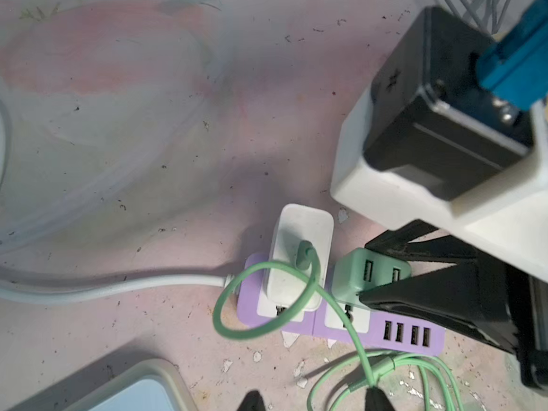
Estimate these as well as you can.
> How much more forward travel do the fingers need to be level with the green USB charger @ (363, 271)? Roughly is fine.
About 10 cm.
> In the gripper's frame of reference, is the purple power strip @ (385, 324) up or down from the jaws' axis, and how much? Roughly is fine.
Down by 8 cm.
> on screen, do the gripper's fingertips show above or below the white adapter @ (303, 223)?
Below.
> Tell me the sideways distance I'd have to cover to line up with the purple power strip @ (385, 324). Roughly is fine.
Right by 5 cm.
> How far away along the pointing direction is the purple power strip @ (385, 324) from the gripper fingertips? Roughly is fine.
About 10 cm.
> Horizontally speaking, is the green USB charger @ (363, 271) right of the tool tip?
Yes.
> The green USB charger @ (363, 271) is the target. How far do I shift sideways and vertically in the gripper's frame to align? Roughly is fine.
Right by 3 cm, down by 3 cm.
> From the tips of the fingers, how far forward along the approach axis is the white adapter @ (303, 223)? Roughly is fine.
About 12 cm.
